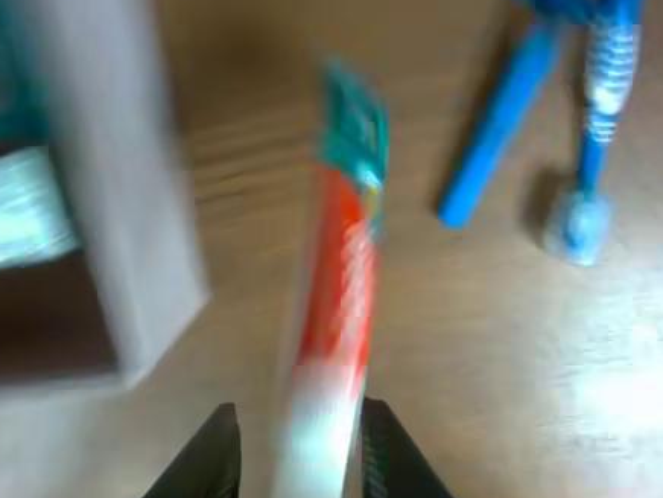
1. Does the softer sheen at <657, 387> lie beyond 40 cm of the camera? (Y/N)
N
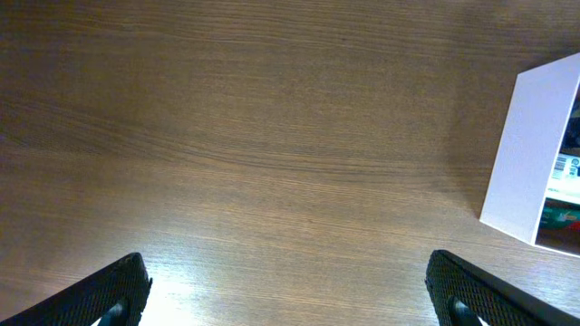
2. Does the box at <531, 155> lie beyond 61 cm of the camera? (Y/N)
N
